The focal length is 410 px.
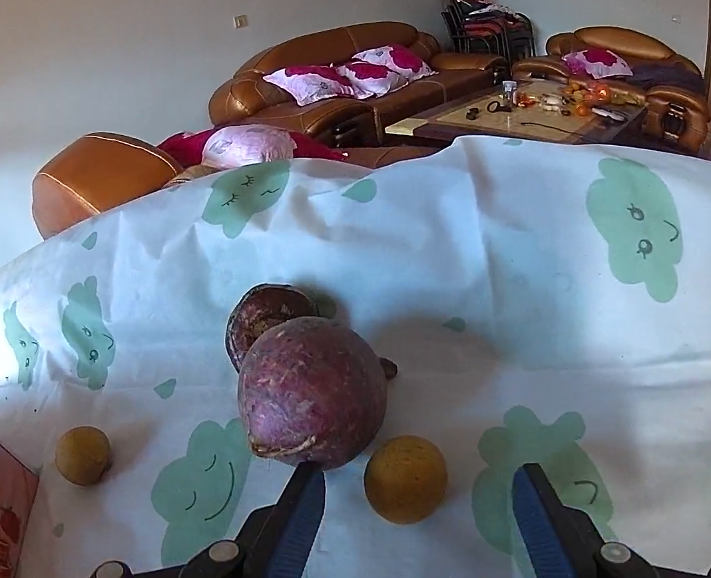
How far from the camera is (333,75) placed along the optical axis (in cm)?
214.9

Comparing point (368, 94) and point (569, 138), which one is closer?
point (569, 138)

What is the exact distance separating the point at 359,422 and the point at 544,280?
87 mm

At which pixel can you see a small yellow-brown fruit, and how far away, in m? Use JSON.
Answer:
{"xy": [405, 479], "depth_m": 0.104}

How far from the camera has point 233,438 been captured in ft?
0.494

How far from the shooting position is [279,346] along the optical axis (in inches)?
4.66

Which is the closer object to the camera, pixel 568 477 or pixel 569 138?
pixel 568 477

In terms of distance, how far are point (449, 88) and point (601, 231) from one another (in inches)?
105.66

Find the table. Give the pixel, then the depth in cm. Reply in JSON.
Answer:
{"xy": [645, 414], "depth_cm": 11.6}

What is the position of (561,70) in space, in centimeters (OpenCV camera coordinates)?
(144.8, -175.0, 251.9)

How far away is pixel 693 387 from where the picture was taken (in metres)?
0.117

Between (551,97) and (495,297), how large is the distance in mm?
1870

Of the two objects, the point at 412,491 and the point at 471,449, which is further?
the point at 471,449

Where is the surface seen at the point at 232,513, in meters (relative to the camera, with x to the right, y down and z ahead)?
(-0.047, 0.076, 0.124)

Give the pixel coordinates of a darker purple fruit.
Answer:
(265, 321)

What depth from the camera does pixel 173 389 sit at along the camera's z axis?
18.1cm

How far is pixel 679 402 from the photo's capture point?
0.115m

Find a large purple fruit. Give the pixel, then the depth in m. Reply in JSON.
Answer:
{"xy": [312, 392], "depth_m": 0.106}

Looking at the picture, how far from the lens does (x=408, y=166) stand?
0.171m

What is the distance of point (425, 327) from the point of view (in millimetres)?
156

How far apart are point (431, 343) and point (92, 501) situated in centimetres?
16.7
